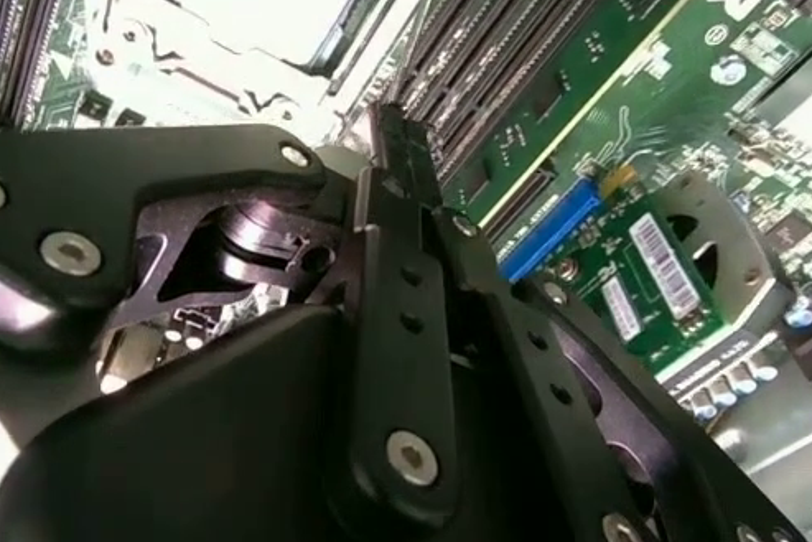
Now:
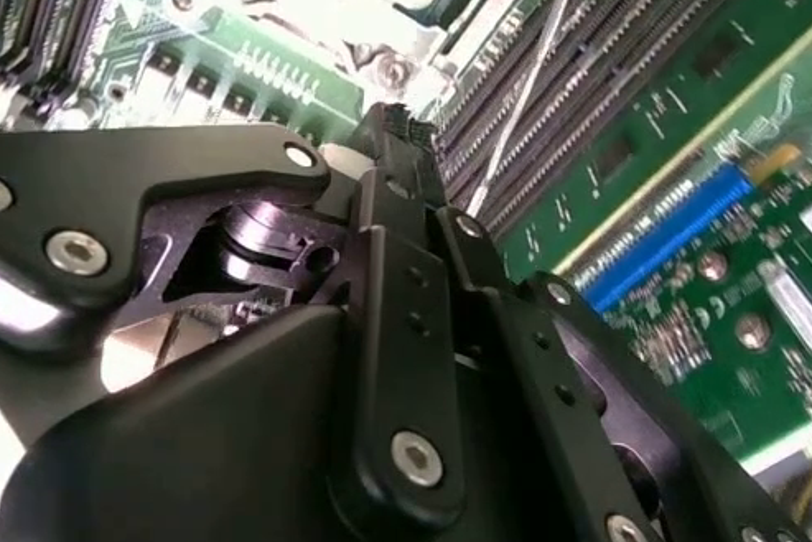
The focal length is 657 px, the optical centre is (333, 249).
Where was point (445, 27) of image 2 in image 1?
[328, 76]
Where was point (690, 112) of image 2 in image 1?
[527, 145]
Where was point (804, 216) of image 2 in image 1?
[631, 228]
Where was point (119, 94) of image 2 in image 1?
hidden
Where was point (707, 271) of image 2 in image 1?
[564, 273]
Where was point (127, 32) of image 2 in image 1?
[61, 83]
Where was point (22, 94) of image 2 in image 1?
out of view
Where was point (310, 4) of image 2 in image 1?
[212, 59]
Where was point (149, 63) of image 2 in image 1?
[81, 109]
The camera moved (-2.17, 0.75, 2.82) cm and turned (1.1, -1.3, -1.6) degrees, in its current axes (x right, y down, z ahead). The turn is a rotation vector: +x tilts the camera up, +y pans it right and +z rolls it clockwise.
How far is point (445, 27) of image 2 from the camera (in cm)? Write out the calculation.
Same point in image 1: (328, 76)
Lens distortion: small
Without the rotation = (328, 76) rotated by (-1.1, 1.3, 1.6) degrees = (348, 90)
Parallax in x = 348 - 445 = -97 px
Pixels from centre = 348 - 333 = 15 px
Depth = (focal length · move right - pixels from centre · move ahead) / parallax = (657 · (-2.17) - 15 · 2.82) / (-97) = (-1425.69 - 42.3) / (-97) = -1467.99 / (-97) = 15.1 cm
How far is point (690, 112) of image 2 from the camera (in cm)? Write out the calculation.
Same point in image 1: (527, 145)
Lens distortion: small
Without the rotation = (527, 145) rotated by (-1.1, 1.3, 1.6) degrees = (545, 163)
Parallax in x = 545 - 690 = -145 px
Pixels from centre = 545 - 333 = 212 px
Depth = (focal length · move right - pixels from centre · move ahead) / parallax = (657 · (-2.17) - 212 · 2.82) / (-145) = (-1425.69 - 597.84) / (-145) = -2023.53 / (-145) = 14.0 cm
